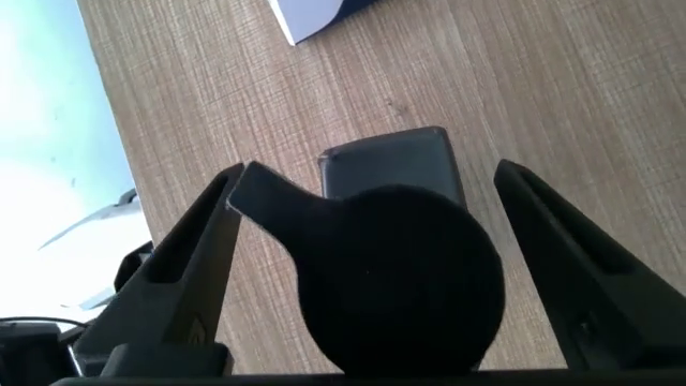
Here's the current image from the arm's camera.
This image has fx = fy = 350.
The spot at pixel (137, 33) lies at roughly 21.7 centimetres from the camera.
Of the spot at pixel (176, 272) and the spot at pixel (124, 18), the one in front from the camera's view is the spot at pixel (176, 272).
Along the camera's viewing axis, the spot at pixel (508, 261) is 17.6 centimetres out.
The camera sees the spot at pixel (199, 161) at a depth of 20.6 centimetres.
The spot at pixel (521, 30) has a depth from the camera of 18.3 centimetres.
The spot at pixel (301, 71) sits 20.0 centimetres from the camera.
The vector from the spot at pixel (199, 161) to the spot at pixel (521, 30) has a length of 19.1 centimetres.
